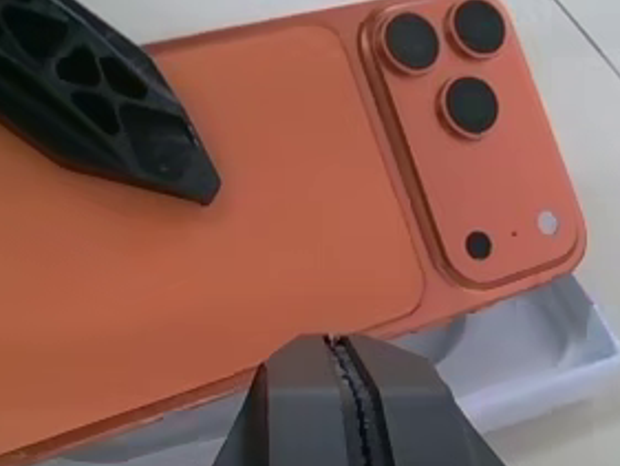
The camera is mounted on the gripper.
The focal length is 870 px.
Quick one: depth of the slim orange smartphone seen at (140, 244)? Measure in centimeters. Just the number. 16.2
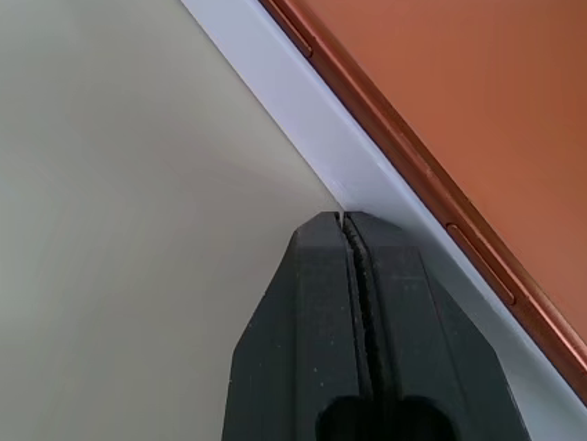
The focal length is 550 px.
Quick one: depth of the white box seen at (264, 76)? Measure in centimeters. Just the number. 9.8
